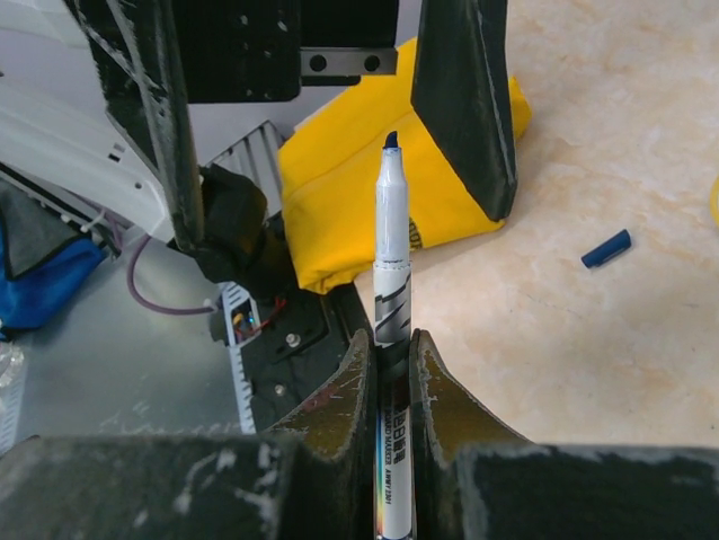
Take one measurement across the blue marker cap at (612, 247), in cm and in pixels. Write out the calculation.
True span ≈ 4.3 cm
Endpoints: (585, 266), (630, 235)
Span in the image = sqrt((630 - 585)^2 + (266 - 235)^2) = 55 px
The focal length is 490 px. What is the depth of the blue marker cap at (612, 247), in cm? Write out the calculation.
Depth = focal length * true span / span in the image = 490 * 4.3 / 55 = 38.3 cm
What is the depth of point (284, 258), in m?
0.519
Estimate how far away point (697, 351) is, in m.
0.332
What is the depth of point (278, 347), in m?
0.488
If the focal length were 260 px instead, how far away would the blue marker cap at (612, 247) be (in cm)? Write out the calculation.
Depth = focal length * true span / span in the image = 260 * 4.3 / 55 = 20.3 cm
